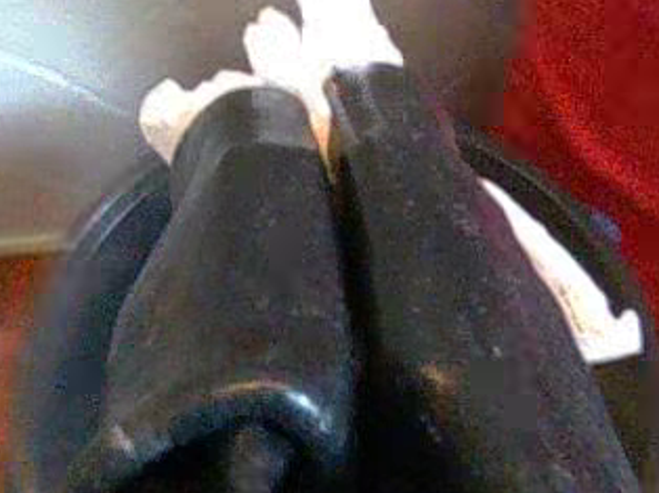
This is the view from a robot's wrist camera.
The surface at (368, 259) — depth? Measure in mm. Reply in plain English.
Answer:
In this image, the depth of the surface at (368, 259) is roughly 64 millimeters.
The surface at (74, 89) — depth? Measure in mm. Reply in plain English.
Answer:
In this image, the depth of the surface at (74, 89) is roughly 531 millimeters.
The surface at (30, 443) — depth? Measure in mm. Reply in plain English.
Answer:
In this image, the depth of the surface at (30, 443) is roughly 384 millimeters.
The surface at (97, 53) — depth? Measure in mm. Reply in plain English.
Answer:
In this image, the depth of the surface at (97, 53) is roughly 505 millimeters.
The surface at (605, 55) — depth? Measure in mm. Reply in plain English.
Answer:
In this image, the depth of the surface at (605, 55) is roughly 397 millimeters.
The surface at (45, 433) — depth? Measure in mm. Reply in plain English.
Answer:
In this image, the depth of the surface at (45, 433) is roughly 388 millimeters.
